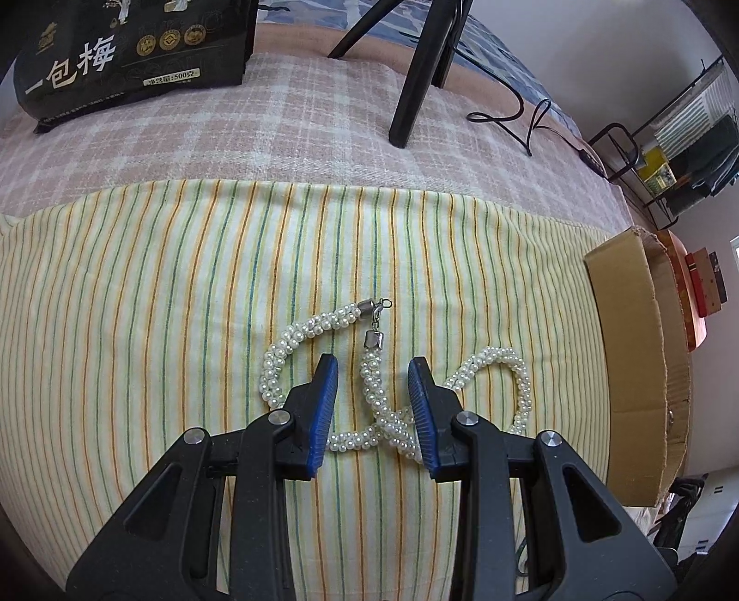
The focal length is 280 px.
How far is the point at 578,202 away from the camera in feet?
0.84

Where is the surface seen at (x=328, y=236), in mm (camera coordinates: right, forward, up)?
(-20, 134, 27)

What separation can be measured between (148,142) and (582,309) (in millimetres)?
337

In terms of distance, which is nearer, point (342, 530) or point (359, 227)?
point (342, 530)

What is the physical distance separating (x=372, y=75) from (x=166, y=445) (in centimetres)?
29.9

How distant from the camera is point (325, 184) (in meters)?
0.14

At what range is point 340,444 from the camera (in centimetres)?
10.4

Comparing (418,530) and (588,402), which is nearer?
(418,530)

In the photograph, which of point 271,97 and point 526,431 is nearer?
point 526,431

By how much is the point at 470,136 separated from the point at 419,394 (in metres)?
0.22

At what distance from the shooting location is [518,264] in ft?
0.56

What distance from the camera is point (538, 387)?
0.15 m

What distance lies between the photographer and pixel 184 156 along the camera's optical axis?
0.12 metres

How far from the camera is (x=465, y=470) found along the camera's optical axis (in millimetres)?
62

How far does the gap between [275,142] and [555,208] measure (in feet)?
0.82

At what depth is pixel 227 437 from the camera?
0.07 m

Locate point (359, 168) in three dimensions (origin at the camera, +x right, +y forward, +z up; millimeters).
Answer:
(-7, 157, 73)

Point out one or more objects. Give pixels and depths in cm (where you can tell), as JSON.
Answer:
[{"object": "striped cloth", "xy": [139, 324], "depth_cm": 9.2}, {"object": "pearl necklace", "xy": [520, 384]}]
